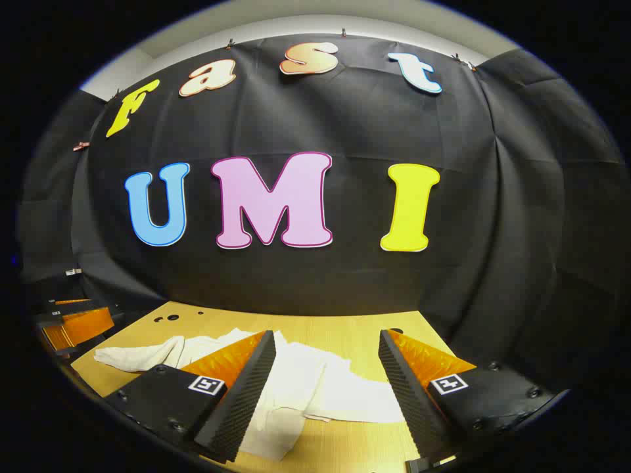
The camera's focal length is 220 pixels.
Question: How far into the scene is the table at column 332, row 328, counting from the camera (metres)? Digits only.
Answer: 0.646

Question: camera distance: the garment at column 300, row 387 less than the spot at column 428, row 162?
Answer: yes

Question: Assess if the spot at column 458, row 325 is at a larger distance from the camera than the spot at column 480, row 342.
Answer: yes

